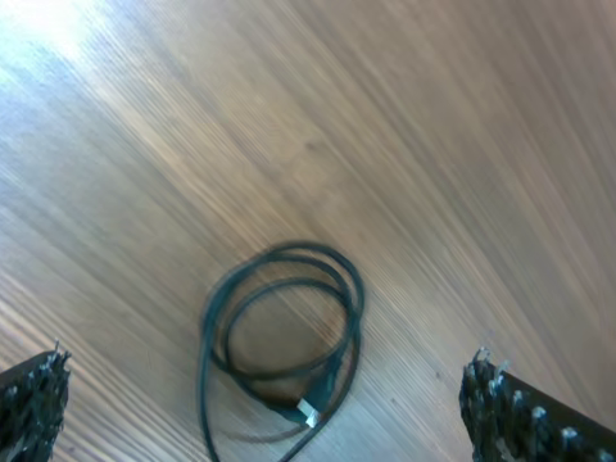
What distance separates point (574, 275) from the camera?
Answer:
About 42.5 cm
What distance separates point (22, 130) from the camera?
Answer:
About 24.1 cm
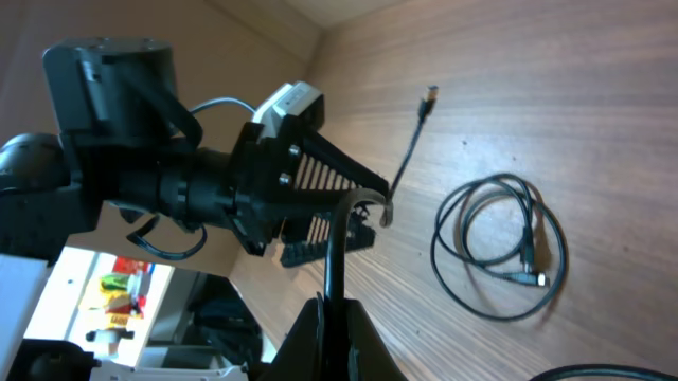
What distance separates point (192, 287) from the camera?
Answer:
About 229.3 cm
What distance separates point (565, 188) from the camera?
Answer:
About 38.4 cm
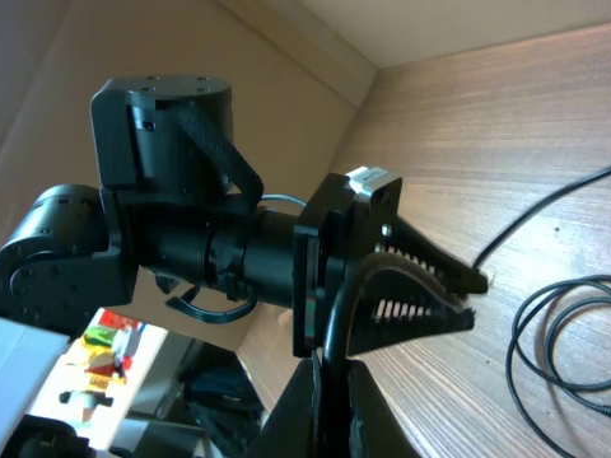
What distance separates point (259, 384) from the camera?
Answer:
About 89.2 cm
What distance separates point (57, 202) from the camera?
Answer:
About 25.0 cm
